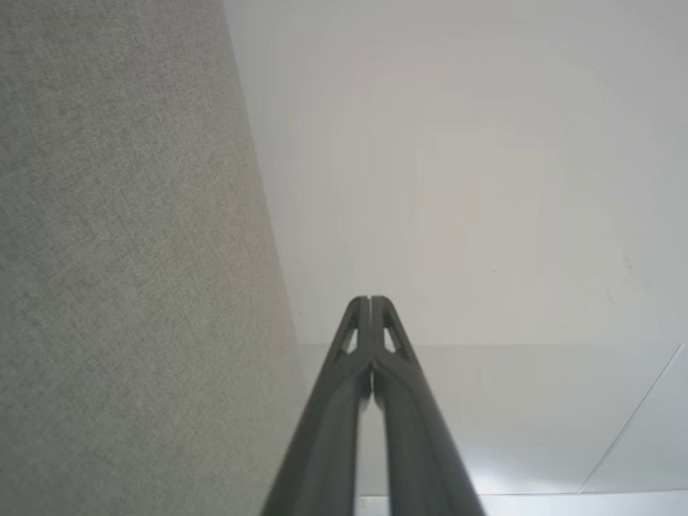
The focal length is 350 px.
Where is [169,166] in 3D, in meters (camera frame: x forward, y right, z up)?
(0.219, -0.105, 0.055)

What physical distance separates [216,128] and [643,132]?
50.1cm

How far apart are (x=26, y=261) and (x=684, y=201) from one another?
67.8cm

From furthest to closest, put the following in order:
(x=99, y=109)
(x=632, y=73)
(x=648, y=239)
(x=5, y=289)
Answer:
1. (x=648, y=239)
2. (x=632, y=73)
3. (x=99, y=109)
4. (x=5, y=289)

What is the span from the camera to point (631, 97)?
386 mm

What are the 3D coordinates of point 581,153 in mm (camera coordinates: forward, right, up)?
(439, 319, 141)

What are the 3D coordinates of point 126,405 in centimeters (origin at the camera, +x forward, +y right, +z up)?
(18.9, -11.1, -7.6)

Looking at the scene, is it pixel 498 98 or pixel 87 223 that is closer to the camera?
pixel 87 223

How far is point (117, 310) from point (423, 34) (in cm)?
42.5

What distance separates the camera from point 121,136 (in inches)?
7.14

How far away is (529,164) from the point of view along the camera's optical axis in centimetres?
46.4

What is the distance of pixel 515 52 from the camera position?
1.297 feet

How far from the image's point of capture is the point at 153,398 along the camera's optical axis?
208 millimetres

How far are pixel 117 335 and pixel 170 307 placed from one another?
0.136 feet

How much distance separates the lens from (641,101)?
0.386 metres

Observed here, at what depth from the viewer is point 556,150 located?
44.6 cm

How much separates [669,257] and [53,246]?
71.7 centimetres

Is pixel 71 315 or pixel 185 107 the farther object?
pixel 185 107

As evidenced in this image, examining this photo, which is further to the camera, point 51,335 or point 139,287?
point 139,287

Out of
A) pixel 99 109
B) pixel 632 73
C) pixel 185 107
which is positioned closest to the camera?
pixel 99 109

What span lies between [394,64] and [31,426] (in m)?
0.456

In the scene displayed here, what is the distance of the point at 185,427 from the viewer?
24.0 cm

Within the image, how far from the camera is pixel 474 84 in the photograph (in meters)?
0.423
